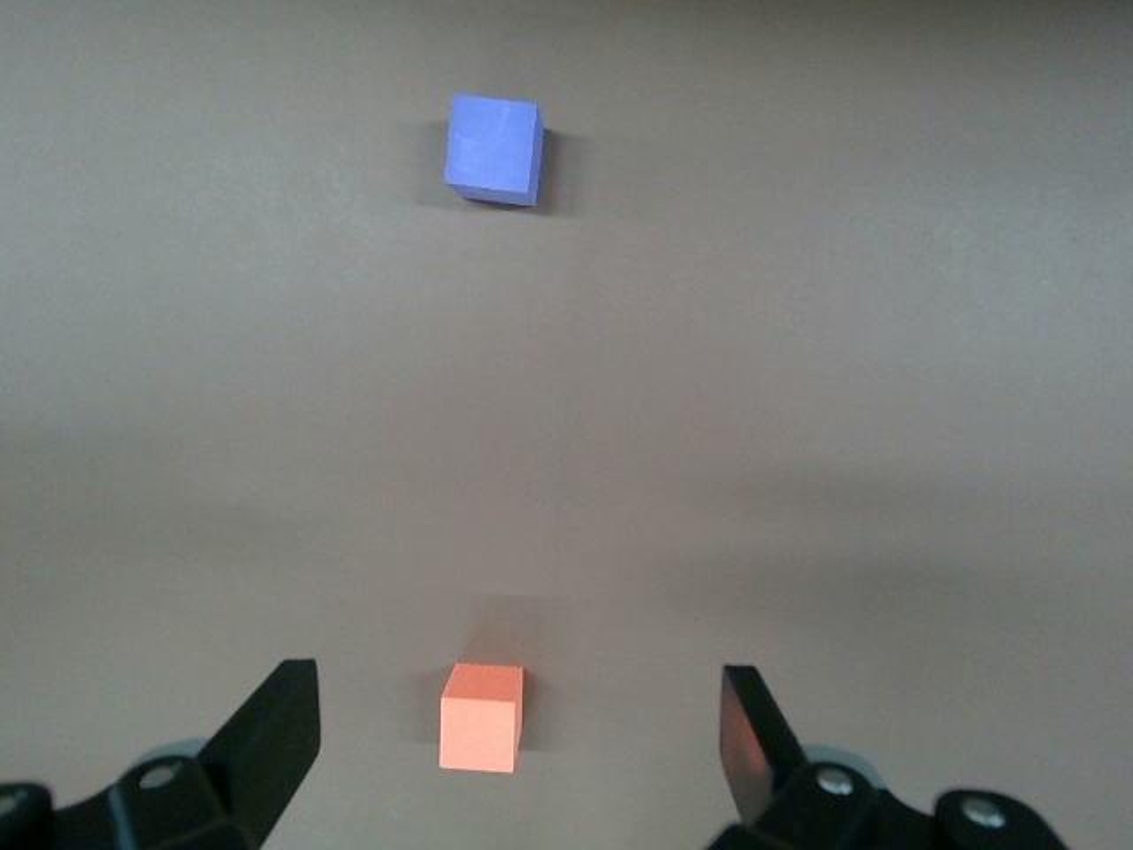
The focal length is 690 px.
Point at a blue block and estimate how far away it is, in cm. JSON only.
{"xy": [493, 160], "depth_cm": 47.7}
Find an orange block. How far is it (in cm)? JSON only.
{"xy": [482, 700], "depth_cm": 54.7}
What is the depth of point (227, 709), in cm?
61.6
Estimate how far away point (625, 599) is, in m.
0.584
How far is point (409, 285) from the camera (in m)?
0.547
